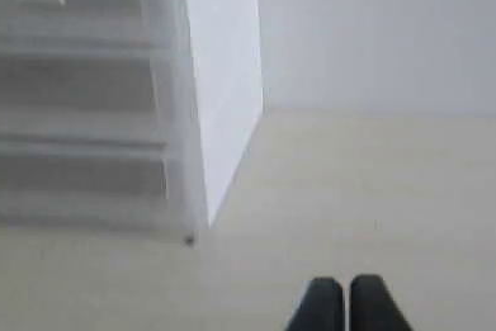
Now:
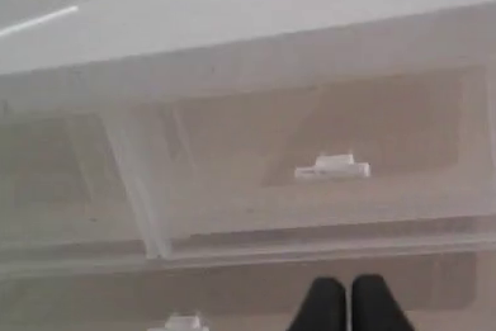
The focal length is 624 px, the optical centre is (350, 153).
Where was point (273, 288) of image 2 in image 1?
[5, 75]
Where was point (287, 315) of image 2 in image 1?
[16, 96]
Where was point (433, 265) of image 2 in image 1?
[114, 72]
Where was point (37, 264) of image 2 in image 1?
out of view
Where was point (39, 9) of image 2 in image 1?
out of view
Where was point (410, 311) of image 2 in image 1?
[100, 102]
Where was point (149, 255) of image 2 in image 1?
out of view
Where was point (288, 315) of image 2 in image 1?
[17, 96]
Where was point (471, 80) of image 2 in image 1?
out of view
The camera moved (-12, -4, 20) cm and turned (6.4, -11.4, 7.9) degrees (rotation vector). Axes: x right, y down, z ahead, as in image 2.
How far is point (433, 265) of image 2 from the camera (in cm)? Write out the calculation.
In image 1: (114, 72)
Lens distortion: small
Without the rotation = (114, 72) rotated by (-6.4, 11.4, -7.9) degrees = (245, 168)
Parallax in x = 245 - 433 = -188 px
Pixels from centre = 245 - 350 = -105 px
Depth = (focal length · move right - pixels from centre · move ahead) / parallax = (624 · (-12) - (-105) · 20) / (-188) = (-7488 - (-2100)) / (-188) = -5388 / (-188) = 28.7 cm
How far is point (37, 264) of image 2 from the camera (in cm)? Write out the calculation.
In image 1: out of view, so can't triangulate
Estimated depth ≈ 31.0 cm
